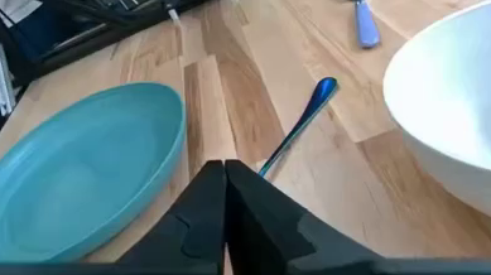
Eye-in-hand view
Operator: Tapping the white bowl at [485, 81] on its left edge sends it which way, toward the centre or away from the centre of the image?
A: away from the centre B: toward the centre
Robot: A
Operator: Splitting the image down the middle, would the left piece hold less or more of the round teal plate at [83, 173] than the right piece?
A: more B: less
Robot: A
